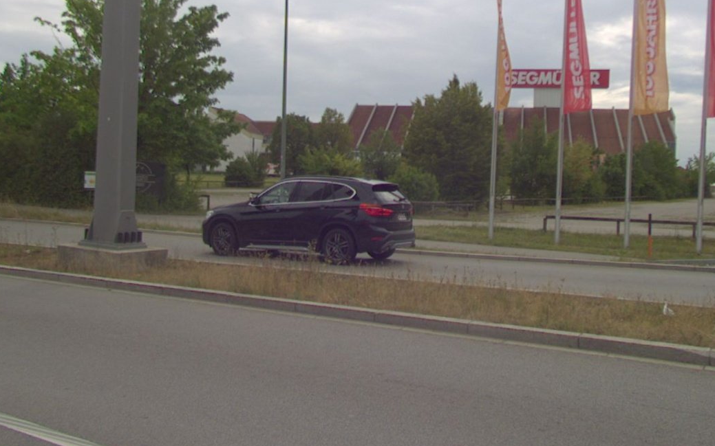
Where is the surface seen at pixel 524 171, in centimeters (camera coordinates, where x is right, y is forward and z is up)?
(1563, 6437, 473)

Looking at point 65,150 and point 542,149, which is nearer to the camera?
point 65,150

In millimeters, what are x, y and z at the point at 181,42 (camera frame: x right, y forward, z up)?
(-6796, 26019, 6794)

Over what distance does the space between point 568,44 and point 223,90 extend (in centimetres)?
1580

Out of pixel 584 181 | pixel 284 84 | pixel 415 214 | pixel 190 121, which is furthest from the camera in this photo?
pixel 584 181

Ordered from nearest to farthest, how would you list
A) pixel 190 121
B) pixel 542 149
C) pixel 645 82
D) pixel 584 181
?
pixel 645 82
pixel 190 121
pixel 542 149
pixel 584 181

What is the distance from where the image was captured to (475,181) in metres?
47.6

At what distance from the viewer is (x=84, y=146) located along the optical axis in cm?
2613

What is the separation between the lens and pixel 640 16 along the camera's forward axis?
19861mm

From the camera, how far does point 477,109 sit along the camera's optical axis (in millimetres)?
43940

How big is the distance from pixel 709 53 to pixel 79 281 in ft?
60.3

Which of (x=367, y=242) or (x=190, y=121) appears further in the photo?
(x=190, y=121)

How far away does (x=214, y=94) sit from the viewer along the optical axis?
2990cm

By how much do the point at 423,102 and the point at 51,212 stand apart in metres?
29.4

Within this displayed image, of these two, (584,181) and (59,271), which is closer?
(59,271)

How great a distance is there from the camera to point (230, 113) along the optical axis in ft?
94.5

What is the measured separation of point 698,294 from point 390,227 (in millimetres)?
4734

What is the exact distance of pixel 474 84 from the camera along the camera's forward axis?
46295mm

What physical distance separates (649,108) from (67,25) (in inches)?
798

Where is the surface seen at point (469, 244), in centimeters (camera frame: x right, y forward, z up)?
(294, 1809, -55)

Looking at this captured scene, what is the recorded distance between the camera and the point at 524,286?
9.58 meters

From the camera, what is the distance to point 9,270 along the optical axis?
34.1ft

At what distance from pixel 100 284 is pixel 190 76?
18893 millimetres
